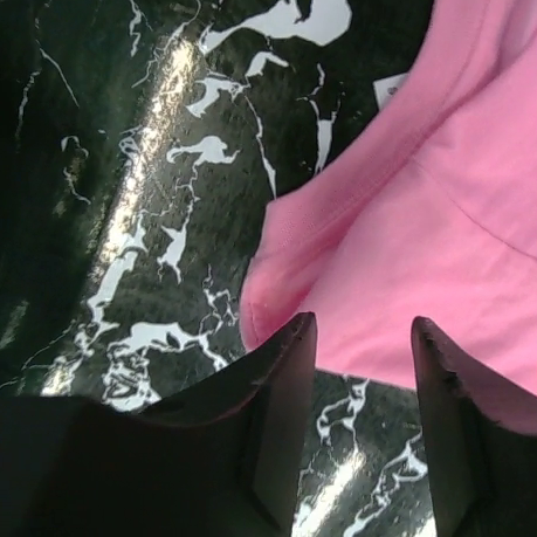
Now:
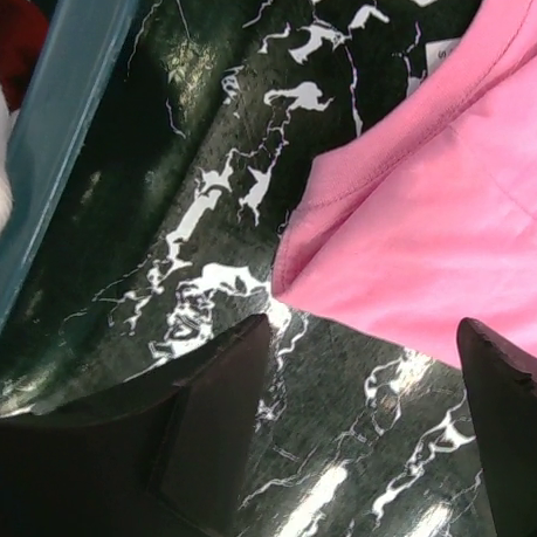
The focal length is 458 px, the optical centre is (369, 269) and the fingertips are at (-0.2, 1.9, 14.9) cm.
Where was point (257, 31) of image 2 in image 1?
[148, 89]
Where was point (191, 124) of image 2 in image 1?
[94, 189]
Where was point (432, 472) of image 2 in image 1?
[399, 500]
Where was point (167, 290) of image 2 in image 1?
[98, 352]
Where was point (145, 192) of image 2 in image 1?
[58, 260]
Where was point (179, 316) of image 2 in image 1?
[114, 375]
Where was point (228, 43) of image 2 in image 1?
[119, 105]
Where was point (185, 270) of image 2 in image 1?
[113, 332]
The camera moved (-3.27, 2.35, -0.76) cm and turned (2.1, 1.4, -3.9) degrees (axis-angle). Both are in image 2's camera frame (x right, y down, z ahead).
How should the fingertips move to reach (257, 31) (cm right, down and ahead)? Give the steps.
Same point in image 1: (148, 89)
Lens distortion: small
Corrected for the turn = (148, 89) rotated by (-2.1, -1.4, 3.9) degrees = (150, 91)
Disparity in x = 150 − 257 = -107 px
Pixels from centre = 150 − 369 = -219 px
Depth = (focal length × move right − pixels from centre × move ahead) / disparity = (458 × (-3.27) − (-219) × (-0.76)) / (-107) = (-1497.66 − 166.44) / (-107) = -1664.1 / (-107) = 15.6 cm
Right of the camera = (x − centre x) × depth / focal length = (257 − 369) × 15.6 / 458 = -3.8 cm
Down from the camera = (y − centre y) × depth / focal length = (31 − 269) × 15.6 / 458 = -8.1 cm
From the fingertips = (right, down, depth) − fingertips = (-3.8, -8.1, 15.6) − (-0.2, 1.9, 14.9) = (-3.6, -10.0, 0.7) cm
Between the fingers? no
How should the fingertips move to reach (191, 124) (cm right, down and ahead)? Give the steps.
Same point in image 1: (94, 189)
Lens distortion: small
Corrected for the turn = (94, 189) rotated by (-2.1, -1.4, 3.9) degrees = (86, 186)
Disparity in x = 86 − 191 = -105 px
Pixels from centre = 86 − 369 = -283 px
Depth = (focal length × move right − pixels from centre × move ahead) / disparity = (458 × (-3.27) − (-283) × (-0.76)) / (-105) = (-1497.66 − 215.08) / (-105) = -1712.74 / (-105) = 16.3 cm
Right of the camera = (x − centre x) × depth / focal length = (191 − 369) × 16.3 / 458 = -6.3 cm
Down from the camera = (y − centre y) × depth / focal length = (124 − 269) × 16.3 / 458 = -5.2 cm
From the fingertips = (right, down, depth) − fingertips = (-6.3, -5.2, 16.3) − (-0.2, 1.9, 14.9) = (-6.1, -7.1, 1.4) cm
Between the fingers? no
